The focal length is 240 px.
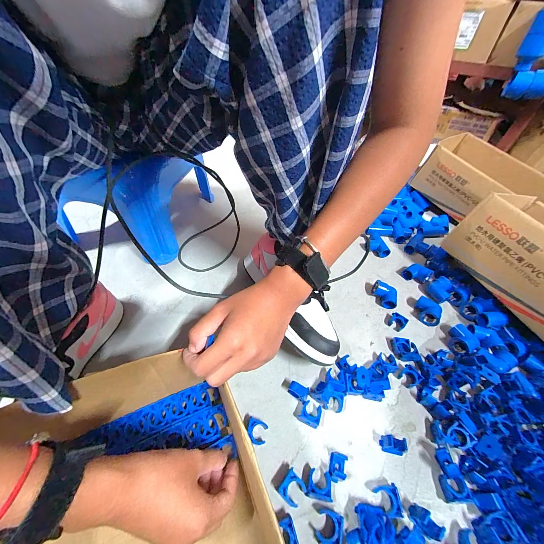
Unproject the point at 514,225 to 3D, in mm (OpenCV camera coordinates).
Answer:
(404, -77, 401)

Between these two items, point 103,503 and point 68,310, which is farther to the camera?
point 68,310

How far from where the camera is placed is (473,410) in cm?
34.2

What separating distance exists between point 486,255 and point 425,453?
348 mm

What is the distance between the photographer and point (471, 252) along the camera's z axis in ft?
1.497

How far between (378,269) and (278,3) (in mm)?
484

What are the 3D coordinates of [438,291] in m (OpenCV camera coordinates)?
(0.338, 0.040, 0.486)

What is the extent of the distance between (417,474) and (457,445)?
0.216ft

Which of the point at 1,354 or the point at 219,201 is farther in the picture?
the point at 219,201

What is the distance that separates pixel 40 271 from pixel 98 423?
0.643ft

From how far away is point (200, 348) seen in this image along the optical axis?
24.2 cm

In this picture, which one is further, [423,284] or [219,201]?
[219,201]

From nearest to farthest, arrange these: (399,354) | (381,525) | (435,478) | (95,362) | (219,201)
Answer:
(381,525), (435,478), (95,362), (399,354), (219,201)

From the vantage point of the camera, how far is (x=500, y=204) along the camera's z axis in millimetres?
413

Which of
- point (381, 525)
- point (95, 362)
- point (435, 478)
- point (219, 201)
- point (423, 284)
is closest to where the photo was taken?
point (381, 525)

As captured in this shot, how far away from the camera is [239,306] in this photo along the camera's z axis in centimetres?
24.3

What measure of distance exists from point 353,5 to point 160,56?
196 millimetres

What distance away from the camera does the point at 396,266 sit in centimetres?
55.2

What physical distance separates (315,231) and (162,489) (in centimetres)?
27.0

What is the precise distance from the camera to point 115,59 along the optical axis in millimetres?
268

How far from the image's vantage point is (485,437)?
31.6 cm

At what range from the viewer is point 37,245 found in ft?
0.610

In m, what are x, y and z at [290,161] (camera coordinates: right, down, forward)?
(0.018, -0.105, 0.228)
